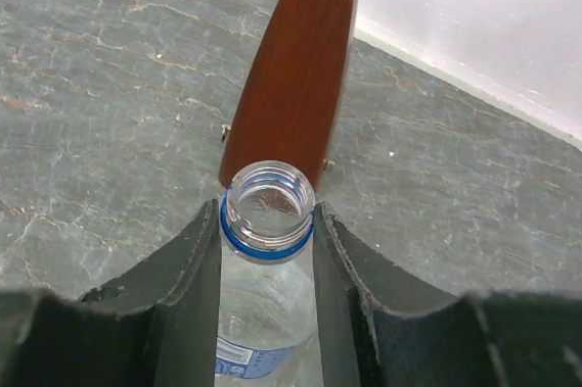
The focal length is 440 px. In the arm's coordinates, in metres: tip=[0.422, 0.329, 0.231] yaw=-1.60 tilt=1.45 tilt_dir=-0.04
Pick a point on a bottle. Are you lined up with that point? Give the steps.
Bottle: at (268, 201)
Where the gripper would land, going straight down: (269, 209)
Error right in the image ≈ -0.002 m
Error up in the image ≈ -0.004 m
Image right, in the arm's axes = (cos(yaw), sin(yaw)) = (cos(-1.60), sin(-1.60)) = (-0.029, -1.000)
Image up, in the arm's axes = (-sin(yaw), cos(yaw)) = (1.000, -0.029)
Move = error right × image right + error up × image up = -0.002 × (-0.029, -1.000) + (-0.004) × (1.000, -0.029) = (-0.004, 0.002) m
Goal = tip + move = (0.422, 0.329) + (-0.004, 0.002) = (0.418, 0.331) m
Distance to move = √((-0.004)² + 0.002²) = 0.004 m
Lined up (within 0.02 m)? 0.004 < 0.02, so yes
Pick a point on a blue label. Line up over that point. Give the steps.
Blue label: at (248, 363)
Where the gripper would land, going straight down: (269, 209)
Error right in the image ≈ 0.003 m
Error up in the image ≈ -0.035 m
Image right, in the arm's axes = (cos(yaw), sin(yaw)) = (cos(-1.60), sin(-1.60)) = (-0.029, -1.000)
Image up, in the arm's axes = (-sin(yaw), cos(yaw)) = (1.000, -0.029)
Move = error right × image right + error up × image up = 0.003 × (-0.029, -1.000) + (-0.035) × (1.000, -0.029) = (-0.035, -0.002) m
Goal = tip + move = (0.422, 0.329) + (-0.035, -0.002) = (0.387, 0.327) m
Distance to move = √((-0.035)² + (-0.002)²) = 0.035 m
Lined up to begin with (within 0.02 m)? 0.035 ≥ 0.02, so no
